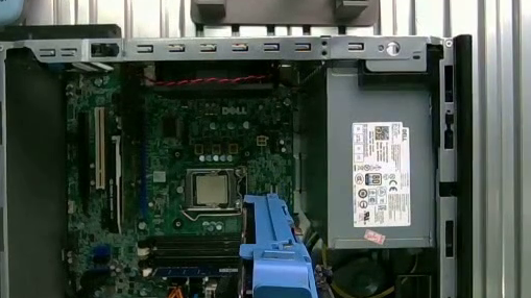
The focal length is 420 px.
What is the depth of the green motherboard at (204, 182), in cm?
45.2
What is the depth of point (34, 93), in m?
0.352
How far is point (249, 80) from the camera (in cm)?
30.2
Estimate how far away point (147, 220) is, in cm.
44.3
